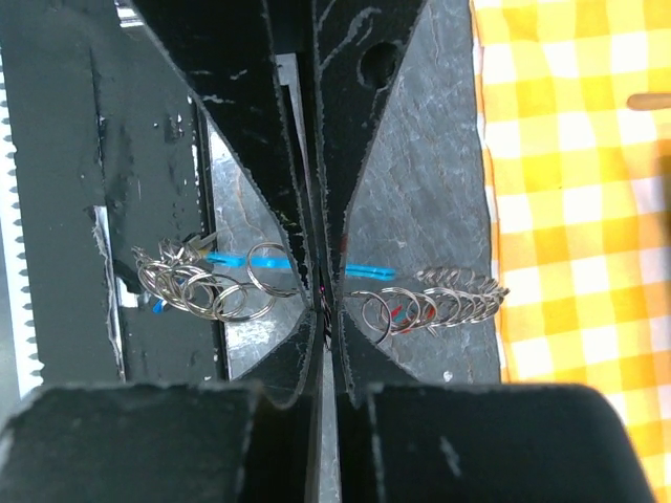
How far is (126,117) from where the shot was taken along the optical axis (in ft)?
0.869

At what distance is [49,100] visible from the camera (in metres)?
0.260

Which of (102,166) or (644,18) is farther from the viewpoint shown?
(644,18)

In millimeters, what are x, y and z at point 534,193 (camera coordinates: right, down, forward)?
(138, -41, 280)

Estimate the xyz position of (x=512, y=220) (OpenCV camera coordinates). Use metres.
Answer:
(0.122, -0.022, 0.280)

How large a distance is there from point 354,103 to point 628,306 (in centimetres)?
30.0

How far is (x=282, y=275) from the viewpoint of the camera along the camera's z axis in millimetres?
276

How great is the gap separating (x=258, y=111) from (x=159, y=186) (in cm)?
21.7

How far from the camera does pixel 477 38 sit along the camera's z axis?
0.906 ft

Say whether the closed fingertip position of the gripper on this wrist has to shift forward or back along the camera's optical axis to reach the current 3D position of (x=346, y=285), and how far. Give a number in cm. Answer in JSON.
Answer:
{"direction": "forward", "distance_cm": 13.0}

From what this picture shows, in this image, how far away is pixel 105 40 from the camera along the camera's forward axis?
262 millimetres

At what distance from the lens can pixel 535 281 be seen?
0.282 meters

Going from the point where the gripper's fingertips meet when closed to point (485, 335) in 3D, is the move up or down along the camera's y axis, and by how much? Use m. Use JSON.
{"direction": "down", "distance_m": 0.038}

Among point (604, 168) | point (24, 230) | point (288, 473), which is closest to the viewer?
point (288, 473)

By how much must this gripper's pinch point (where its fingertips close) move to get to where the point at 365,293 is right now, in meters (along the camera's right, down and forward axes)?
(0.023, 0.007, 0.127)

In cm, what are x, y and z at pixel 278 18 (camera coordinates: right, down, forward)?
(-0.9, -3.8, 6.6)

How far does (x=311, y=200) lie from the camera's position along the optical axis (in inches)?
3.99

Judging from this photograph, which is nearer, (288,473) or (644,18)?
(288,473)

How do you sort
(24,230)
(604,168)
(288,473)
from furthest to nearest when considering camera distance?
(604,168), (24,230), (288,473)

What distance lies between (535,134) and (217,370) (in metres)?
0.268

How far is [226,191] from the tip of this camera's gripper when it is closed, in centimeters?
15.4

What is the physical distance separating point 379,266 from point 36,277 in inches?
8.78

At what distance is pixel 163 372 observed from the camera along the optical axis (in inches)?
10.62

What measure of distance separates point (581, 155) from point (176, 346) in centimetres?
30.4

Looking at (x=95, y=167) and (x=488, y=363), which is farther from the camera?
(x=488, y=363)

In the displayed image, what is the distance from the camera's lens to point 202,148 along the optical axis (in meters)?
0.271
